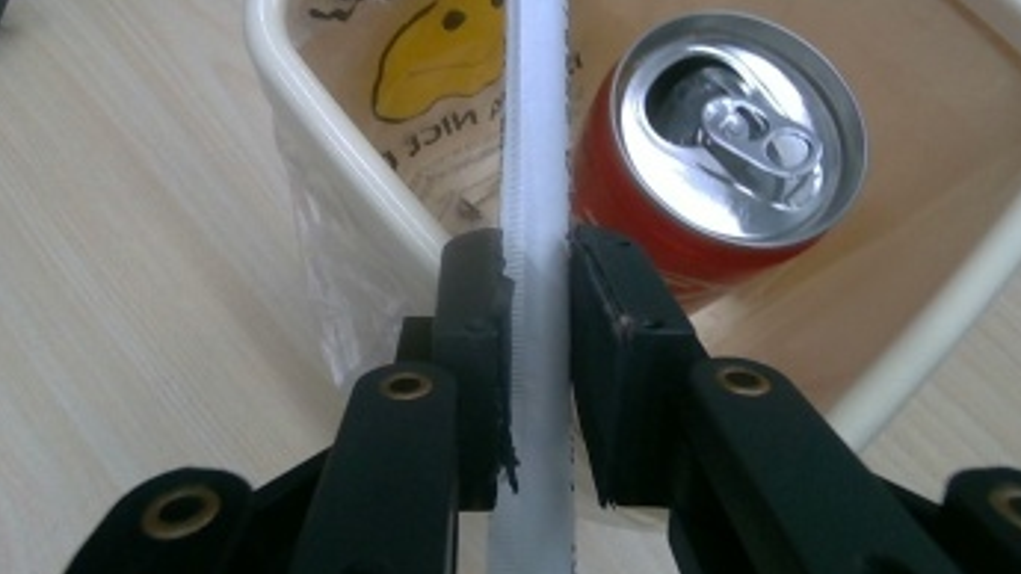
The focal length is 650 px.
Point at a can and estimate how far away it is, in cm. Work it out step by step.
Location: (723, 146)
Opposite edges: (616, 65), (818, 235)
Size in pixels = √((818 - 616)² + (235 - 65)²) = 264 px
Real size ≈ 5.2 cm
Depth = focal length · real size / size in pixels = 650 · 5.2 / 264 = 12.8 cm
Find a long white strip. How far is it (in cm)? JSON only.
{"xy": [531, 525], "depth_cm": 8.2}
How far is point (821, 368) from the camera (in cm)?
14.6
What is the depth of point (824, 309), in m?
0.189
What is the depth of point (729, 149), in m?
0.129
